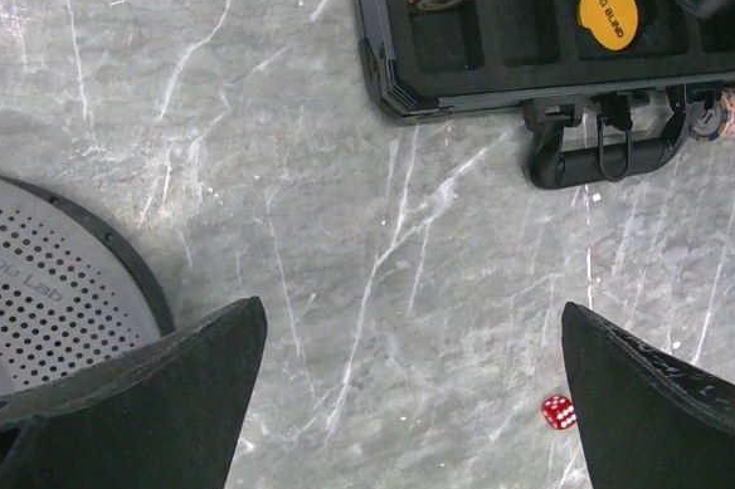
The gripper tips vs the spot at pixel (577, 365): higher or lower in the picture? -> higher
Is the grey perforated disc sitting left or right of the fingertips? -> left
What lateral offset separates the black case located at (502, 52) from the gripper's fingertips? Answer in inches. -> right by 1.8 in
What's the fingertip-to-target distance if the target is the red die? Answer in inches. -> 10.9 in
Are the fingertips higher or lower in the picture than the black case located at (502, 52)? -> lower
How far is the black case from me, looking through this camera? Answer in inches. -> 12.9 in
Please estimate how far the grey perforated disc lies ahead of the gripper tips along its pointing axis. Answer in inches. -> 1.4 in
